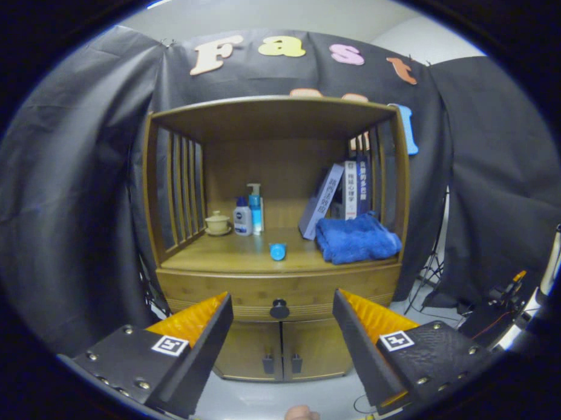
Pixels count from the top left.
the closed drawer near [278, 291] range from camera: 13.9 inches
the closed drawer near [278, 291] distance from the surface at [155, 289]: 29.7 inches
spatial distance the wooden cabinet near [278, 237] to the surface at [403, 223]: 14.3 inches
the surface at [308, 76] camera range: 26.5 inches
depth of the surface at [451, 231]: 34.5 inches
